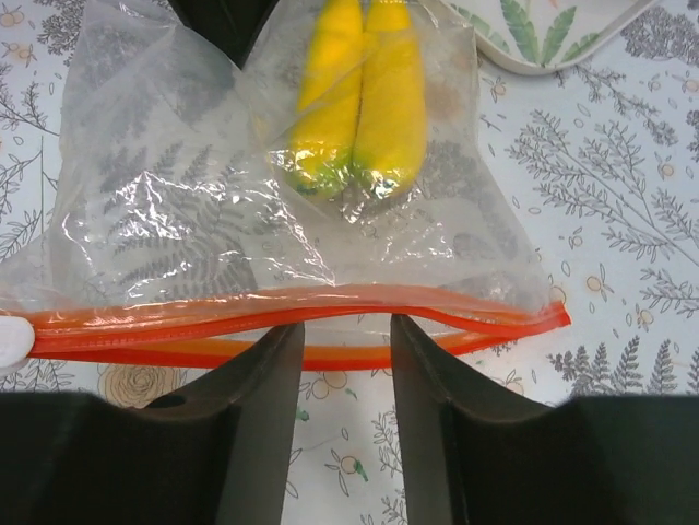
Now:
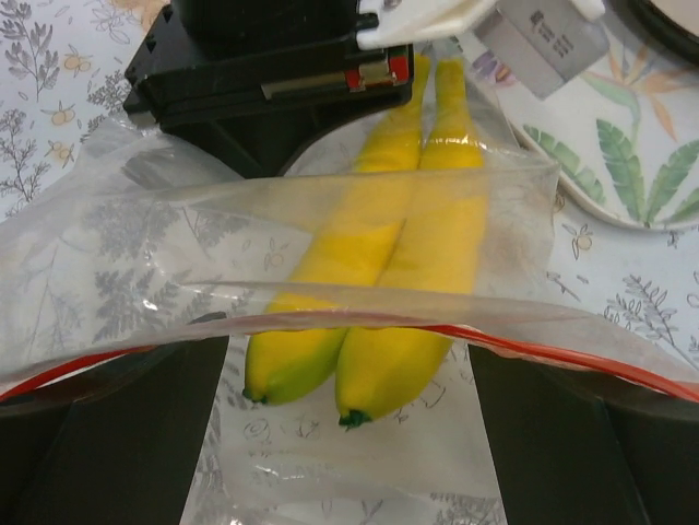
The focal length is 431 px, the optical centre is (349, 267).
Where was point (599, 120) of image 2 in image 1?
out of view
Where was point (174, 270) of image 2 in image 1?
[166, 145]
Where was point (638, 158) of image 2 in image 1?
[532, 23]
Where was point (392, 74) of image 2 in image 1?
moved
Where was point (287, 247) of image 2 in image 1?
[268, 113]
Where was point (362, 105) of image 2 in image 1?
moved
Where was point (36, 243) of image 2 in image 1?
[22, 137]
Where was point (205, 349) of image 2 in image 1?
on the gripper
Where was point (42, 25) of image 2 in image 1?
out of view
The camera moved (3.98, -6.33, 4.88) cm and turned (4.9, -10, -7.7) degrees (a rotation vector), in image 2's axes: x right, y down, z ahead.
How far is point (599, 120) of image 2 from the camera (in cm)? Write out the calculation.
Match in image 1: out of view, so can't triangulate
Depth ≈ 23.8 cm
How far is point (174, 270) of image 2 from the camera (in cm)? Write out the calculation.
Match in image 1: (166, 145)
Lens distortion: small
Without the rotation = (166, 145) rotated by (-4.9, 10, 7.7) degrees = (266, 172)
Disparity in y = 172 - 270 = -98 px
Pixels from centre = 172 - 267 = -95 px
Depth = (focal length × move down - pixels from centre × move ahead) / disparity = (431 × (-6.33) - (-95) × 4.88) / (-98) = (-2728.23 - (-463.6)) / (-98) = -2264.63 / (-98) = 23.1 cm
